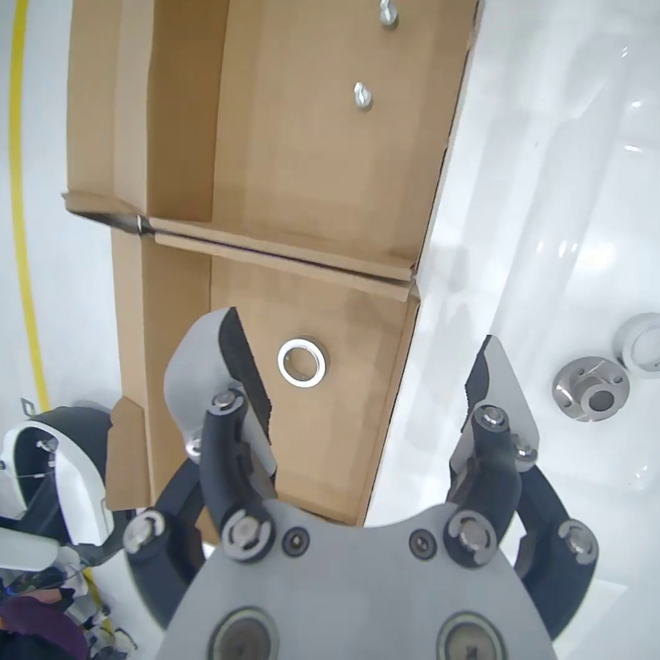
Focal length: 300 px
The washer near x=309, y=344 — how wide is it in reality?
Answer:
2.0 inches
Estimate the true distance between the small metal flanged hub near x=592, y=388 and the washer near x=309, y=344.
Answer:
9.3 inches
